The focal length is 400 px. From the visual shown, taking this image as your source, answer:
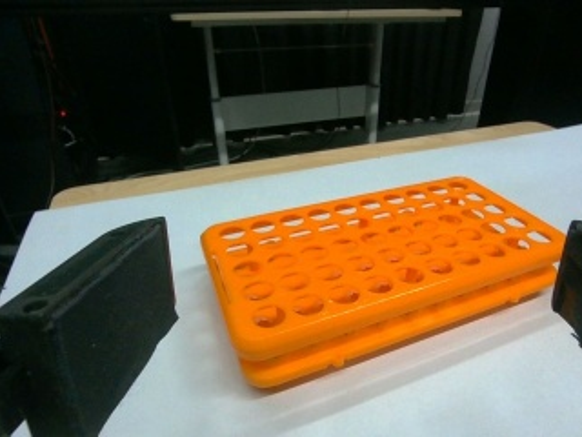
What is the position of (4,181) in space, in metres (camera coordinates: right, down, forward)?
(-0.897, -0.117, 1.319)

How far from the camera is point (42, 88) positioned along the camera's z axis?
127.0 centimetres

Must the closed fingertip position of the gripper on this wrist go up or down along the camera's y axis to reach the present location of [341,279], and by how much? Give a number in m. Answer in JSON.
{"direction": "down", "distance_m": 0.030}

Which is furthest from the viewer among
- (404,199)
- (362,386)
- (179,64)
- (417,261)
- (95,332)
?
(179,64)

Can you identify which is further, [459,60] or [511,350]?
[459,60]

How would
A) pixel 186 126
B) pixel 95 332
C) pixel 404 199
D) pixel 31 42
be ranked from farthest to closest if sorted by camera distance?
1. pixel 186 126
2. pixel 31 42
3. pixel 404 199
4. pixel 95 332

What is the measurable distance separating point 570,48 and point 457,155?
1012mm

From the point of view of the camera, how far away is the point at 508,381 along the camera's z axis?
225 mm

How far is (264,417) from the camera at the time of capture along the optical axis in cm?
21.6

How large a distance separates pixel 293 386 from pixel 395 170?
0.33m

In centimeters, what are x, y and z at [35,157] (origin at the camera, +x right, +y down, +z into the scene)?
(-81.1, -19.5, 133.0)

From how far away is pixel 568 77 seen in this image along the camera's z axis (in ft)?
3.91

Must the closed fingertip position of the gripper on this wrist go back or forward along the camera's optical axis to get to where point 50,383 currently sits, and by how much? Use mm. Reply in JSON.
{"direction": "back", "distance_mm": 51}

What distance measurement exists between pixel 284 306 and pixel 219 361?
6.2 cm

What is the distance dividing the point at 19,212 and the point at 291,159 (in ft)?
3.92

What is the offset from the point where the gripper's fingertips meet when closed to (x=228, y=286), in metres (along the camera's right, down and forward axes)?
(-0.056, 0.033, 0.126)

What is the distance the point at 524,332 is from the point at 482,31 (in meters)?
2.70

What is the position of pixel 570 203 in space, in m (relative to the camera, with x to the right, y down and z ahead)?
(0.308, -0.017, 0.408)

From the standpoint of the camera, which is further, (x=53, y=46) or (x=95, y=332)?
(x=53, y=46)

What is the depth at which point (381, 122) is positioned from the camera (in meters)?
2.50

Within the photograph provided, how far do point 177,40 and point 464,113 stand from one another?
1.91m

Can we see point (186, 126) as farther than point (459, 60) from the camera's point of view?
No

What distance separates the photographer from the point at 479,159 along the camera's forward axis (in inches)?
20.28

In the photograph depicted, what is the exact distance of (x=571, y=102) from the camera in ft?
3.92

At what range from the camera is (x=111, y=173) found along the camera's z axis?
199.8 centimetres

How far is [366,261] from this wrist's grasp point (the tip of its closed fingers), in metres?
0.15

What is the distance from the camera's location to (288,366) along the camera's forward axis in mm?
221
